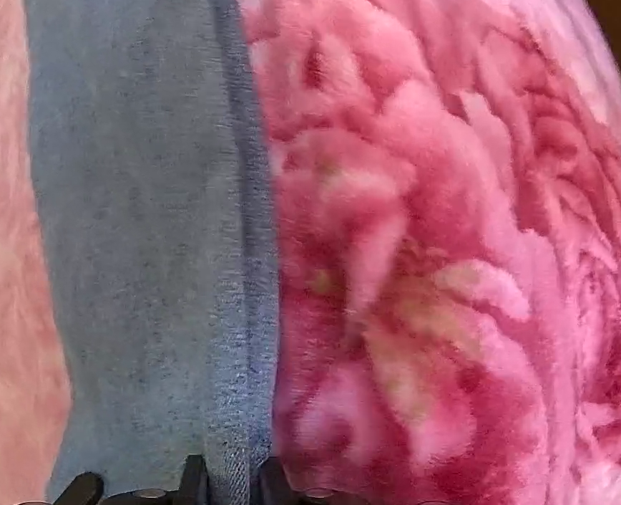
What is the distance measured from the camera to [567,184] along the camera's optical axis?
0.214 m

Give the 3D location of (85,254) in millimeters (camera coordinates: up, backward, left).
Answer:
(1, -225, 100)

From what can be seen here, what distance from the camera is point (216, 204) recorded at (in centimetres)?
14.8

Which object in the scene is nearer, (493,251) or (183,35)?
(493,251)

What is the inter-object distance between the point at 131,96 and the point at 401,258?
0.126 metres

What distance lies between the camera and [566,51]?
24.8 centimetres

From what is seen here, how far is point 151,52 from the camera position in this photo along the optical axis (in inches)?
7.42

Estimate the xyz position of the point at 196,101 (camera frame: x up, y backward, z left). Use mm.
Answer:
(50, -167, 36)

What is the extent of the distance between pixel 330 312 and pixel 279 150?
0.049m

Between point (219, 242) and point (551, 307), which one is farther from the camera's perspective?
point (551, 307)

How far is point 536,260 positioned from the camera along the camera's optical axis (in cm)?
17.4

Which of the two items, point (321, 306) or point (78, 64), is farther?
point (78, 64)

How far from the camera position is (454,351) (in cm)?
12.8

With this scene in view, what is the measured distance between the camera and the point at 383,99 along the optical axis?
14.2 cm

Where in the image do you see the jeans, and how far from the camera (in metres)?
(134, 203), 0.176 metres

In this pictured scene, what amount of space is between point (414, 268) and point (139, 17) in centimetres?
15.0

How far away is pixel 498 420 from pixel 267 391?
6.2cm

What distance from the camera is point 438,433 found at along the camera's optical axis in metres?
0.124
